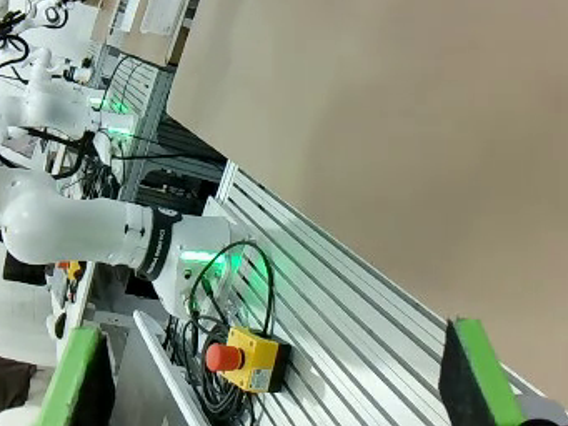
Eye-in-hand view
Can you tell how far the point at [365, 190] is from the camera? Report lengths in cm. ~51 centimetres
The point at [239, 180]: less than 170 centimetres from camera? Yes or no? Yes
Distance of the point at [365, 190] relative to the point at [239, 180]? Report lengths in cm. ~60 centimetres
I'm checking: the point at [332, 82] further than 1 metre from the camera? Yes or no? No
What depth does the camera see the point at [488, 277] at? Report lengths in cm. ~37 centimetres
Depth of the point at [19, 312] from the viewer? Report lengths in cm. ~381 centimetres
